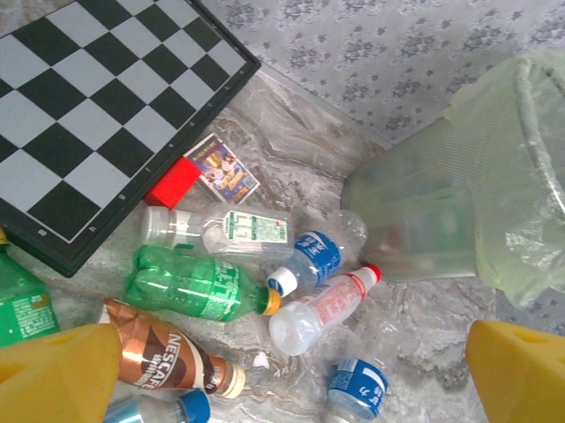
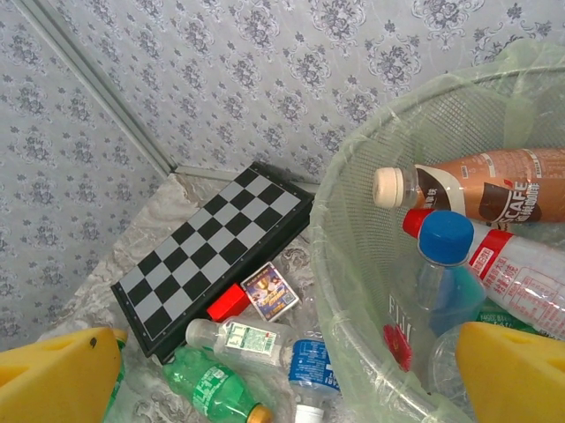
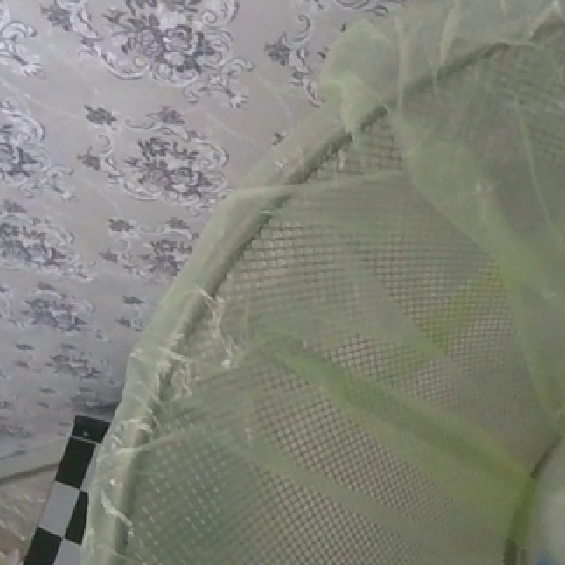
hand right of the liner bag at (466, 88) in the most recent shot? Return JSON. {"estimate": false}
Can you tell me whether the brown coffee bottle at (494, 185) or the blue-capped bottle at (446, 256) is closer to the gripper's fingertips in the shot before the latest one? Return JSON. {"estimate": "blue-capped bottle"}
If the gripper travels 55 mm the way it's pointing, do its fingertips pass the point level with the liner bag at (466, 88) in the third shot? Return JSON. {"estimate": false}
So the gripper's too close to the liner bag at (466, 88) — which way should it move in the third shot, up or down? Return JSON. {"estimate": "down"}
